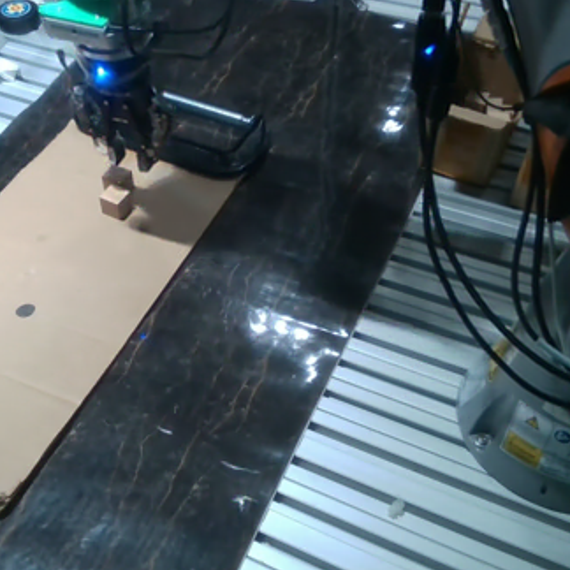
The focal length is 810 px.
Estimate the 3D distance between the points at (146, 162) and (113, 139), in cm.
5.1
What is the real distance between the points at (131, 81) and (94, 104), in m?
0.105
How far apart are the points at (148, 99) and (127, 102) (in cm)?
2.6
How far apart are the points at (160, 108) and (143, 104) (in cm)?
2.1
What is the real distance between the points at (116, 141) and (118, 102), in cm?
7.5
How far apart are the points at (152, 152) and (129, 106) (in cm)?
7.4
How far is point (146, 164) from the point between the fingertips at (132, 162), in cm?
3.2
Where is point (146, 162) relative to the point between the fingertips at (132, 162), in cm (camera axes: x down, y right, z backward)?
0.4, 2.0, 2.5
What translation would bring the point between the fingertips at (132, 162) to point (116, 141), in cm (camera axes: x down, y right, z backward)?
-2.5, -1.9, 1.2
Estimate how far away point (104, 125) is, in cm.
98.2
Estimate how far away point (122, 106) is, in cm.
94.3
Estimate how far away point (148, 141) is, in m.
0.980
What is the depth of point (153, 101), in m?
0.939
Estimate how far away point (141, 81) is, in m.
0.915
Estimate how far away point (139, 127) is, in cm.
96.2
